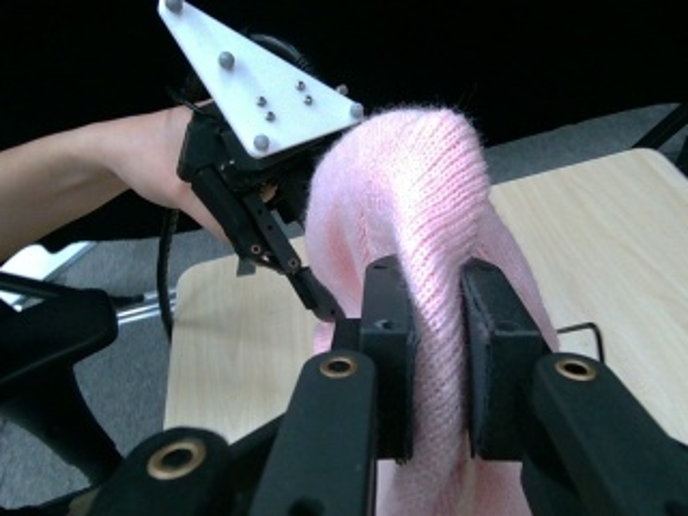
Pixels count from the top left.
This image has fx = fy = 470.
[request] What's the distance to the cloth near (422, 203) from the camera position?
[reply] 9.1 centimeters
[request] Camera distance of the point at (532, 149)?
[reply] 148.7 centimeters
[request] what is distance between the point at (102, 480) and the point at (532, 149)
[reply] 141.9 centimeters
